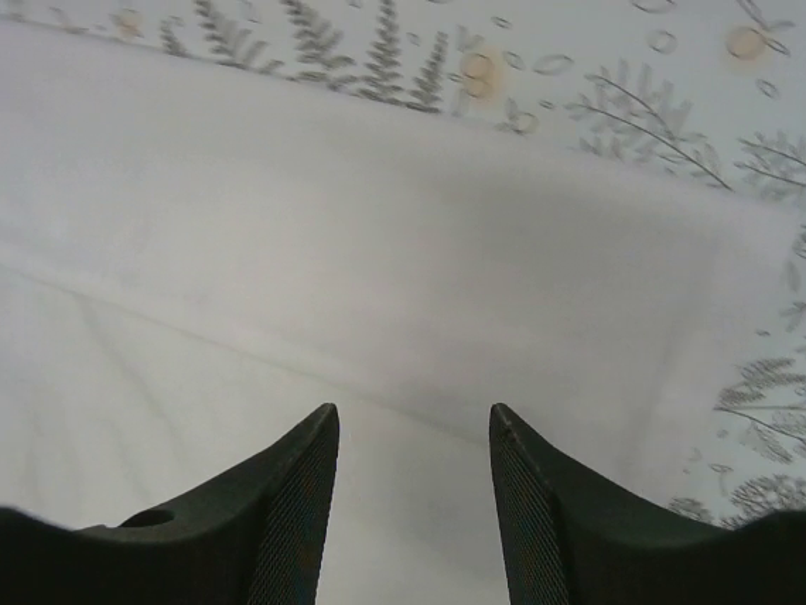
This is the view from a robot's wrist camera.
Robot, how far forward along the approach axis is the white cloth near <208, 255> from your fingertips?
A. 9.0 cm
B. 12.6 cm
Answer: A.
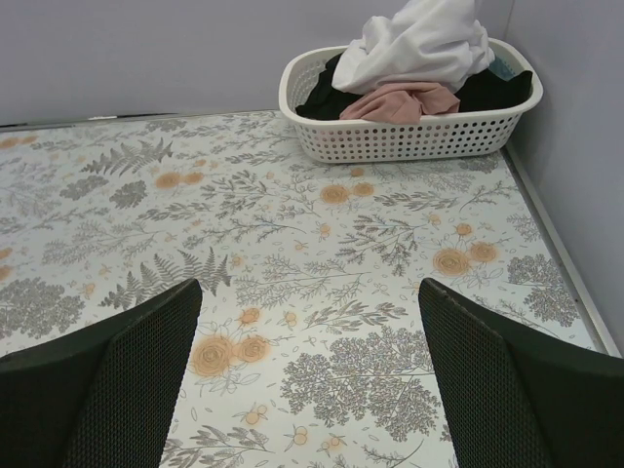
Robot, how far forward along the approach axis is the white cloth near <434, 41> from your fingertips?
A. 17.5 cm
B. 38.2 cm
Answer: B.
